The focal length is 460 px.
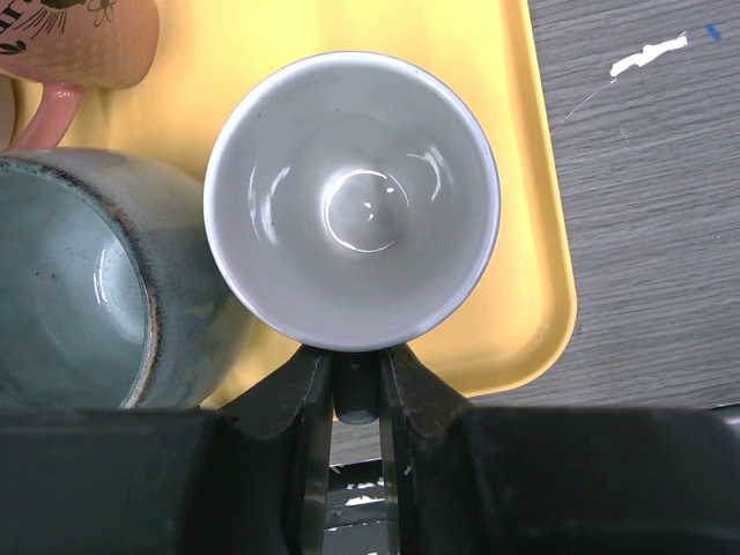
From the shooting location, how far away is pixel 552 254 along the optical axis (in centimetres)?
18.5

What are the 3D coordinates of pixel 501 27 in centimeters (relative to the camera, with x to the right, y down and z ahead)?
(5.5, -10.2, 17.9)

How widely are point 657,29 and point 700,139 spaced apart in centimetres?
4.7

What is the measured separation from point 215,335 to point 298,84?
0.076 metres

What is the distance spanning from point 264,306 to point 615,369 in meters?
0.161

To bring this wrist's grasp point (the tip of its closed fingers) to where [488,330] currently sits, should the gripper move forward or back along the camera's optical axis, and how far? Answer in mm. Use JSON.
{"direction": "forward", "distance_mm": 43}

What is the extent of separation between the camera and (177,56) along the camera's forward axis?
18.8 cm

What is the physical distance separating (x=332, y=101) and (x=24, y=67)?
0.099 meters

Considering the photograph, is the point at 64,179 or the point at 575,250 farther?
the point at 575,250

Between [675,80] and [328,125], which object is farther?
[675,80]

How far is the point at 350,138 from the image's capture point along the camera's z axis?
0.427 feet

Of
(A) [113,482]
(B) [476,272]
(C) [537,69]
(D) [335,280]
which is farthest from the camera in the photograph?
(C) [537,69]

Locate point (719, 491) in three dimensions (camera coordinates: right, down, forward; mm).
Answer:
(24, 14, 31)

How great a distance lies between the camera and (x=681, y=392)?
0.194 meters

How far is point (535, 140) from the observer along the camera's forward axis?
0.589 ft

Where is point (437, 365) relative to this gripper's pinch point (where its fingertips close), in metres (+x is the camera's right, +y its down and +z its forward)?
(0.034, 0.018, 0.047)

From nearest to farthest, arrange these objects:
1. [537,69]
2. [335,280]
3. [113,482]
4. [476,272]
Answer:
[113,482], [476,272], [335,280], [537,69]

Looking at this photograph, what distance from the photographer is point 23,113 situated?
19.2 centimetres

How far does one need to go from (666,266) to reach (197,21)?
0.723 feet

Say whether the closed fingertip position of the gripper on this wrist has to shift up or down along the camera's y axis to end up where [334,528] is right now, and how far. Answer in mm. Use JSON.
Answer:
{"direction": "down", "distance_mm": 97}

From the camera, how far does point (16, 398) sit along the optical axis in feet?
0.472

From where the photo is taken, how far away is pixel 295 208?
135 mm

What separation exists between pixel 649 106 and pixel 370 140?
0.419 ft

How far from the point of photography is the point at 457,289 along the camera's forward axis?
0.106 m

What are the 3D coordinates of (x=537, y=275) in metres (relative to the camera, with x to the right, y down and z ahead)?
(0.072, -0.003, 0.189)

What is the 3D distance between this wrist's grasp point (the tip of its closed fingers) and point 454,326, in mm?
61
